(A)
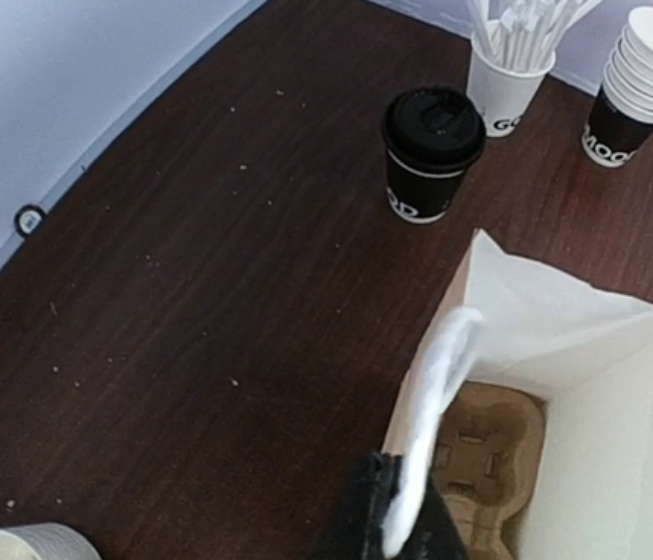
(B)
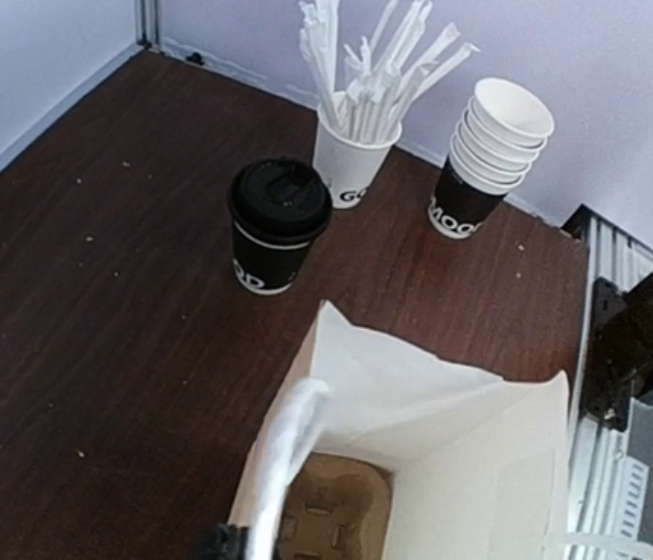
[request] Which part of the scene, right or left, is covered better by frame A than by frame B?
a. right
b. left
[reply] b. left
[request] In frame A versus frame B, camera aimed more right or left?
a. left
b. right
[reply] a. left
